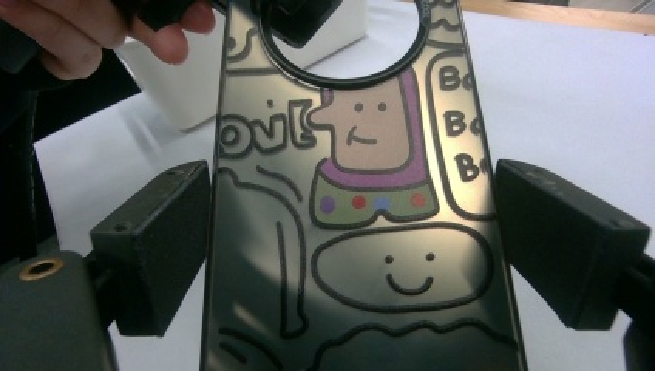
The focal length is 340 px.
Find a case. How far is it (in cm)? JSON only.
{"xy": [363, 232], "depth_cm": 8.2}
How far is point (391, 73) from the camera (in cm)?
10.0
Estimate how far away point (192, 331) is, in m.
0.18
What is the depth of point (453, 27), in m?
0.11
